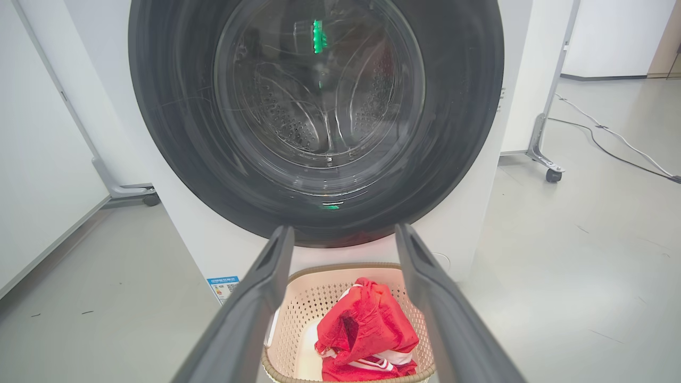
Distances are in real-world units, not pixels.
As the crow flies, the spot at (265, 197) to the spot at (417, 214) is 26.3 centimetres.
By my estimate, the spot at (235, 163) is 42.8 centimetres from the camera.
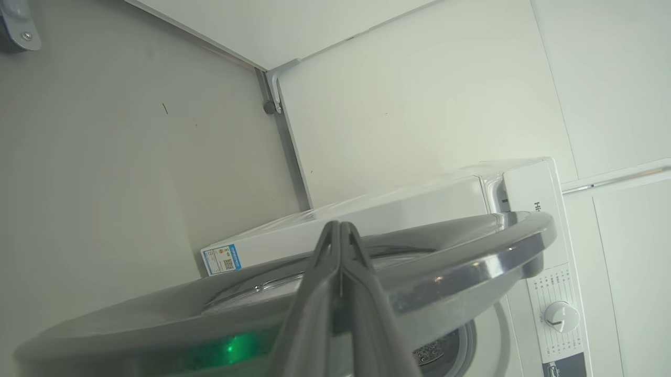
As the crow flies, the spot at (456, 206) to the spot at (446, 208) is 1.6 centimetres.
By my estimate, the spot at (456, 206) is 41.7 centimetres from the camera.
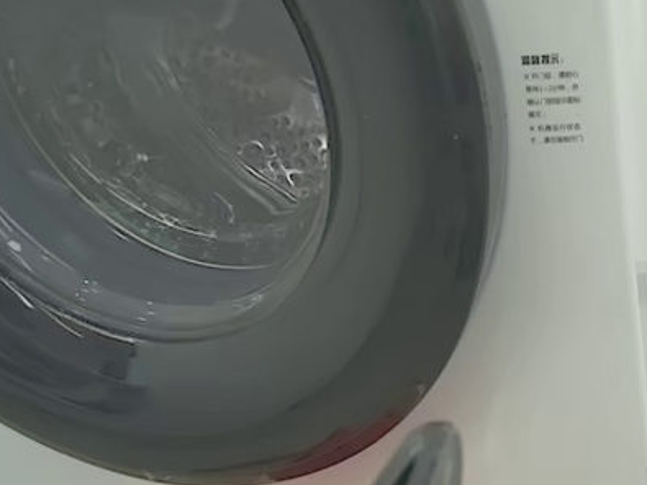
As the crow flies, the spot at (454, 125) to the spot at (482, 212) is 4.6 centimetres.
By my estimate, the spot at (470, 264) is 44.5 centimetres from the camera.
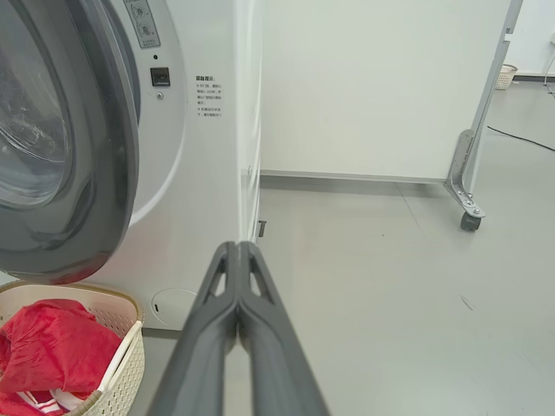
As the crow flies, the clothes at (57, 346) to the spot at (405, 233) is 87.1 centimetres.
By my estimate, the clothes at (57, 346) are 38.3 centimetres from the camera.
